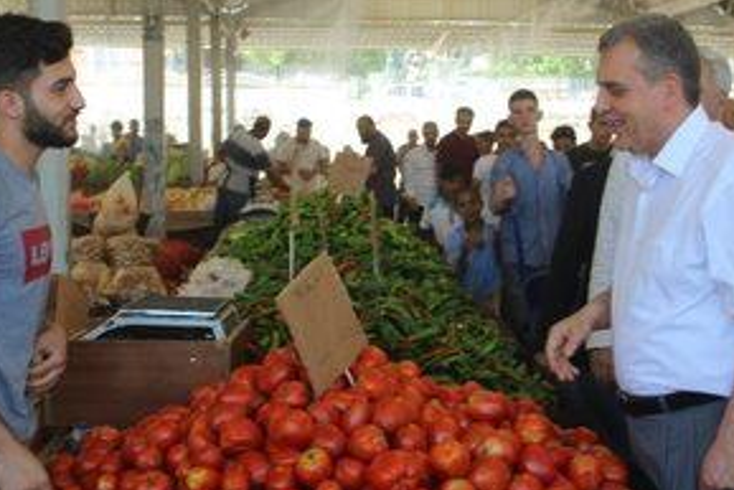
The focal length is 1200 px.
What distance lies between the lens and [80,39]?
2893cm

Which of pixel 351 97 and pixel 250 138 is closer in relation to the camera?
pixel 250 138

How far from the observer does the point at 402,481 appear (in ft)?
9.79

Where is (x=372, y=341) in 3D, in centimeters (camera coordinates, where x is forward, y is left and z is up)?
(460, -2, -37)

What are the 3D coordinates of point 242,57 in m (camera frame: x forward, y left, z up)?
(34.44, 3.57, 5.40)

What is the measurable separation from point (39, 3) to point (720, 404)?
4.39m

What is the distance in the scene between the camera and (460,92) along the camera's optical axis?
103 ft

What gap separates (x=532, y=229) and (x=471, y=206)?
2943mm

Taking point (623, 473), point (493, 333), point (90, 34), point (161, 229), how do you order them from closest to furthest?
point (623, 473), point (493, 333), point (161, 229), point (90, 34)

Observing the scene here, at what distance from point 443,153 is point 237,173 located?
2.21 meters

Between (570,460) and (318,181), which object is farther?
(318,181)

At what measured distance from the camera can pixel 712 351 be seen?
282 cm

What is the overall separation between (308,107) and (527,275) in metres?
26.0

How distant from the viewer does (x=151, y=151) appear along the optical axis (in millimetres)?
12026

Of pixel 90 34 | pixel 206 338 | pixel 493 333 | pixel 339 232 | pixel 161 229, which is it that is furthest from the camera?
pixel 90 34

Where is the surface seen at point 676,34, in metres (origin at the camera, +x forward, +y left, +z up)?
(2.79, -0.72, 0.49)

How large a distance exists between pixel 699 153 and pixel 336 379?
128 cm

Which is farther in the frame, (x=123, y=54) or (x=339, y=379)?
(x=123, y=54)

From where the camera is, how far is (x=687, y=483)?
2995 millimetres

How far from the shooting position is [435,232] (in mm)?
11322

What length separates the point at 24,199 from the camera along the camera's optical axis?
2.71 meters

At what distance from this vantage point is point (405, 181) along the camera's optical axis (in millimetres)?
15580

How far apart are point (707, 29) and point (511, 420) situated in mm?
26702
